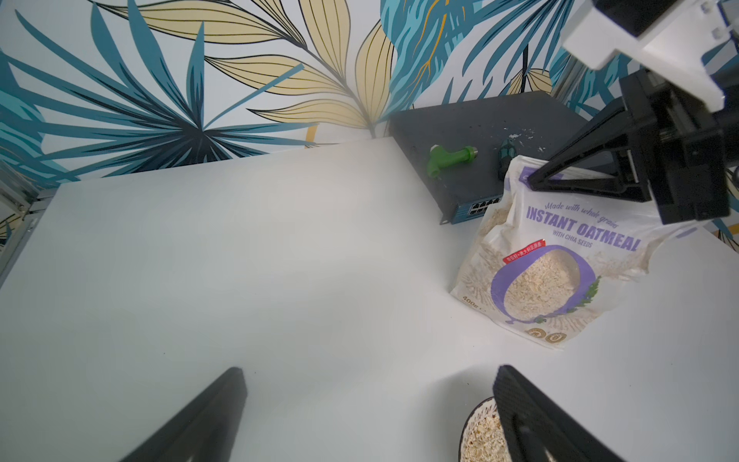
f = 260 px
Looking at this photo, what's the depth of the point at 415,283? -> ~0.381 m
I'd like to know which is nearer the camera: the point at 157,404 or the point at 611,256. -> the point at 611,256
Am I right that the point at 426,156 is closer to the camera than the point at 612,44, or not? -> nope
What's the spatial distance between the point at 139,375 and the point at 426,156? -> ~0.509 m
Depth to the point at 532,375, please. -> ~0.315 m
